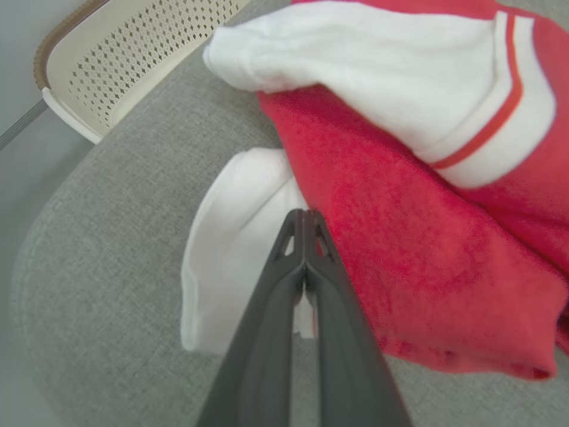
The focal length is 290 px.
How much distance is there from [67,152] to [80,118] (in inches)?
6.98

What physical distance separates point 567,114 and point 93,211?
0.181m

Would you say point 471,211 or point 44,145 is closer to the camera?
point 471,211

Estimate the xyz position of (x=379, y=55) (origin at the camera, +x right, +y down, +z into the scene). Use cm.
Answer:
(3.3, -5.4, 9.6)

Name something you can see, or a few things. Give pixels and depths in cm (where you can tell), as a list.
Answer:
- white cuff [230, 236]
- red sleeve [449, 236]: 9.2 cm

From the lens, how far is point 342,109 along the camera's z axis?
0.342 ft

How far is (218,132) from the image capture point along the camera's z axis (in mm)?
136

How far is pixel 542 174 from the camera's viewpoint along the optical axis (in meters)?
0.076

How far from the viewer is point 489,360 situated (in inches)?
3.66

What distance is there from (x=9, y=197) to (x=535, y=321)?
1.959 ft

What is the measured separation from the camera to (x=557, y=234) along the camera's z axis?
0.270ft

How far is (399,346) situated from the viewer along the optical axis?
0.105 metres

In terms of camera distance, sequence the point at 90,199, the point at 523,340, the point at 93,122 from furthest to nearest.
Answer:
the point at 93,122 > the point at 90,199 > the point at 523,340

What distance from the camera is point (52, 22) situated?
0.332 m

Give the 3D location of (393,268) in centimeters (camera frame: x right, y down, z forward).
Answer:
(3.7, 1.8, 9.7)

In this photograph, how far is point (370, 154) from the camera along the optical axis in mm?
100

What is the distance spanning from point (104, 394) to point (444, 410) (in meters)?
0.136

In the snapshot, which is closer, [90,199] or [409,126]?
[409,126]
